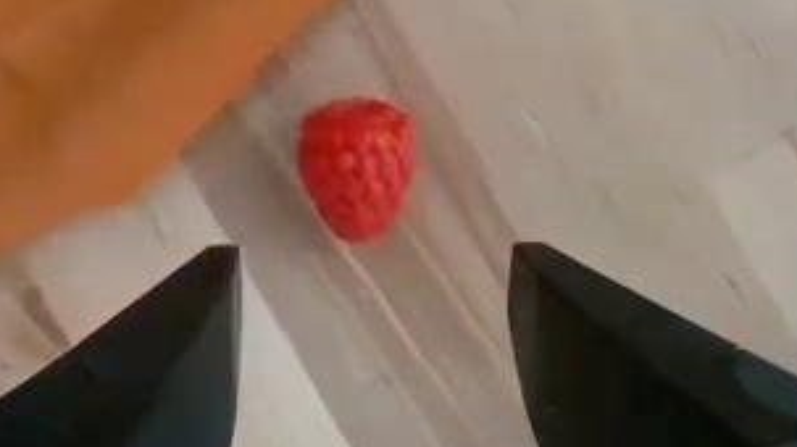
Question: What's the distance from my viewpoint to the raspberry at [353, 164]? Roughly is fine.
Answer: Roughly 16 cm.

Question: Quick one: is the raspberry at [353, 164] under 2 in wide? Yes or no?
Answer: yes

